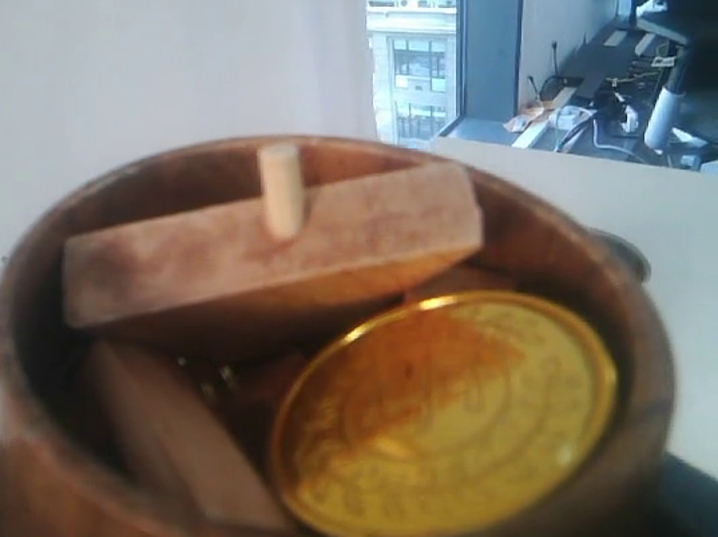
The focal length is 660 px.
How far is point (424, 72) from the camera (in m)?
2.464
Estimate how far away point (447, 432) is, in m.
0.079
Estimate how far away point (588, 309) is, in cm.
8.7
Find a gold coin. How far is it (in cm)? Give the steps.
Pixel: (444, 420)
Opposite edges: (270, 469), (615, 366)
Span in the image = √((615 - 270)² + (469 - 366)²) = 360 px
True span ≈ 4.2 cm
Distance from the camera = focal length · true span / span in the image = 660 · 4.2 / 360 = 7.7 cm
